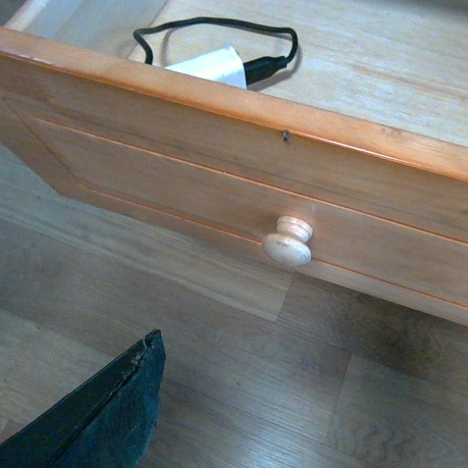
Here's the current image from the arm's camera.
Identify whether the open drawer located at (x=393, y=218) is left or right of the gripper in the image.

Right

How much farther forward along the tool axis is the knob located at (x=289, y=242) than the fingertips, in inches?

3.6 in

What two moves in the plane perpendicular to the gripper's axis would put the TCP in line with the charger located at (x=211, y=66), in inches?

2.3 in left; 1.7 in up

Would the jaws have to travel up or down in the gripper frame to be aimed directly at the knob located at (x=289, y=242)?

Down

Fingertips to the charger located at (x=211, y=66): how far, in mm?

210 mm

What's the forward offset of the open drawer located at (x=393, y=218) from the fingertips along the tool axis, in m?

0.077 m

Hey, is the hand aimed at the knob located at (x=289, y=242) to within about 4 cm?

Yes

